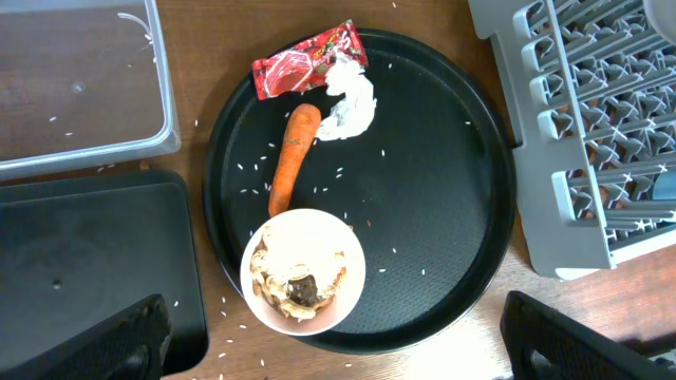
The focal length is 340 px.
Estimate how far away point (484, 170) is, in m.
0.44
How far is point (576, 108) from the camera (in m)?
0.36
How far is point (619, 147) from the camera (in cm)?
49.0
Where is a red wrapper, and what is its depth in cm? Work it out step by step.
Position in the image: (308, 61)
Edge pixels: (256, 87), (360, 42)
Apparent size = √((360 − 256)² + (87 − 42)²) = 113 px
True size ≈ 12.9 cm
Distance from the camera = focal length × true size / apparent size = 340 × 12.9 / 113 = 38.8 cm
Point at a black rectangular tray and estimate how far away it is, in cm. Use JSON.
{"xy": [95, 264], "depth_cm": 33.4}
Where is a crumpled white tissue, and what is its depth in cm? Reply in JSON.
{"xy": [352, 106], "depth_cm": 38.7}
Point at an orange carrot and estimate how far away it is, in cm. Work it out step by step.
Position in the image: (293, 158)
Edge pixels: (269, 215), (310, 105)
Apparent size = √((310 − 269)² + (215 − 105)²) = 117 px
True size ≈ 12.4 cm
Distance from the camera = focal length × true size / apparent size = 340 × 12.4 / 117 = 36.0 cm
